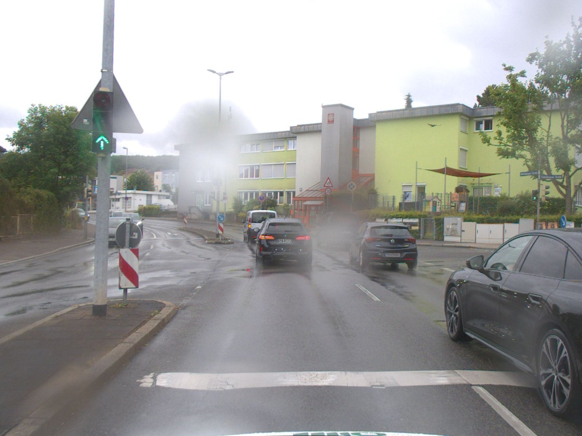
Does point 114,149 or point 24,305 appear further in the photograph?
point 24,305

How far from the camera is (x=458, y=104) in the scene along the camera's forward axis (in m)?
53.4

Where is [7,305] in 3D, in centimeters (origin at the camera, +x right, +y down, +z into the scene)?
(-493, 145, 1037)

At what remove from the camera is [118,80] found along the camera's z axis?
849 cm

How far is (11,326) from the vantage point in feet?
27.7

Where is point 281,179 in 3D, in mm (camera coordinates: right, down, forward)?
(-1143, -4529, 72760)

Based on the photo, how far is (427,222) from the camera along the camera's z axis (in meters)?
37.9

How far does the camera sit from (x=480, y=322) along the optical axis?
6504 millimetres

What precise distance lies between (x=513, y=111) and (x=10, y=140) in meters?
32.4

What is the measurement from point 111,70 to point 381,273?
11289 millimetres

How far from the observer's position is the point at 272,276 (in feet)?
50.9

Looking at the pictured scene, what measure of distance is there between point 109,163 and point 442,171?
129ft

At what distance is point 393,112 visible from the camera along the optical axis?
186 ft

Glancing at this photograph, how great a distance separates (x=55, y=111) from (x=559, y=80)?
106ft

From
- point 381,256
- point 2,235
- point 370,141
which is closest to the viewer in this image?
point 381,256

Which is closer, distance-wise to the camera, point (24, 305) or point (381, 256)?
point (24, 305)

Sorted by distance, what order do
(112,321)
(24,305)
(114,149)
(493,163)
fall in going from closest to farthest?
(114,149) < (112,321) < (24,305) < (493,163)

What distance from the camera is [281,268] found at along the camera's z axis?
18.6m

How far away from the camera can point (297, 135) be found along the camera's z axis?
67943 mm

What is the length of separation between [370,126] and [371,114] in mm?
3973

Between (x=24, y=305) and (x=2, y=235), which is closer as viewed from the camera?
(x=24, y=305)

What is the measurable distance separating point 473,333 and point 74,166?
121ft

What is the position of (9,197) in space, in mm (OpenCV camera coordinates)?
(-14730, -1007, 31248)
